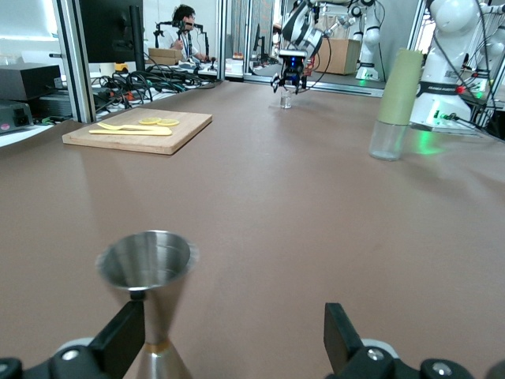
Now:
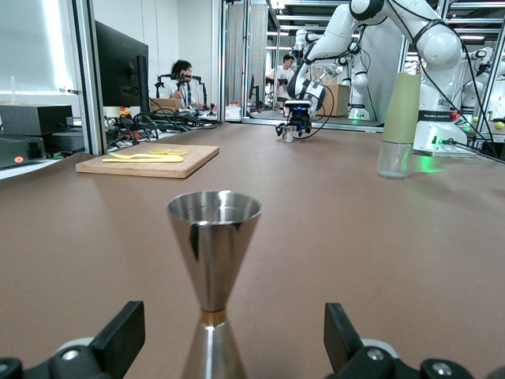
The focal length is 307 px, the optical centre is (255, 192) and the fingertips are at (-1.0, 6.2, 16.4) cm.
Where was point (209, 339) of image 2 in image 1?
[153, 364]
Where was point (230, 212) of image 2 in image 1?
[172, 254]
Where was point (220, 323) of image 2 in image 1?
[162, 352]
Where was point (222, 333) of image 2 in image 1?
[163, 361]
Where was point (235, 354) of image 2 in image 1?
[181, 374]
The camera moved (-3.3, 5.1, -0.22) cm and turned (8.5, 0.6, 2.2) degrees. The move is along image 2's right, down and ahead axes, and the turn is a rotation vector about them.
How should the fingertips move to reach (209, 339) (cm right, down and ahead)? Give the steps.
Same point in image 1: (153, 364)
Lens distortion: small
With the camera's turn undone = (153, 364) rotated by (-8.5, -0.6, -2.2) degrees = (147, 435)
Disparity in y = 435 - 339 = 96 px
Pixels from centre = 435 - 192 = 243 px
Depth = (focal length * move down - pixels from centre * move ahead) / disparity = (307 * 5.1 - 243 * (-0.22)) / 96 = (1565.7 - (-53.46)) / 96 = 1619.16 / 96 = 16.9 cm
Right of the camera = (x - centre x) * depth / focal length = (209 - 255) * 16.9 / 307 = -2.5 cm
Down from the camera = (y - centre y) * depth / focal length = (339 - 192) * 16.9 / 307 = 8.1 cm
Offset = (right, down, depth) - fingertips = (-2.5, 8.1, 16.9) - (-1.0, 6.2, 16.4) = (-1.5, 1.9, 0.5) cm
Between the fingers? no
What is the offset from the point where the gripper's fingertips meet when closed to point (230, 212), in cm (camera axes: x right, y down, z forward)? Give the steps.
Same point in image 1: (172, 254)
Lens distortion: small
With the camera's turn undone = (172, 254) rotated by (-8.5, -0.6, -2.2) degrees = (168, 307)
Disparity in y = 307 - 212 = 95 px
Pixels from centre = 307 - 192 = 115 px
Depth = (focal length * move down - pixels from centre * move ahead) / disparity = (307 * 5.1 - 115 * (-0.22)) / 95 = (1565.7 - (-25.3)) / 95 = 1591 / 95 = 16.7 cm
Right of the camera = (x - centre x) * depth / focal length = (230 - 255) * 16.7 / 307 = -1.4 cm
Down from the camera = (y - centre y) * depth / focal length = (212 - 192) * 16.7 / 307 = 1.1 cm
Offset = (right, down, depth) - fingertips = (-1.4, 1.1, 16.7) - (-1.0, 6.2, 16.4) = (-0.4, -5.1, 0.3) cm
Between the fingers? no
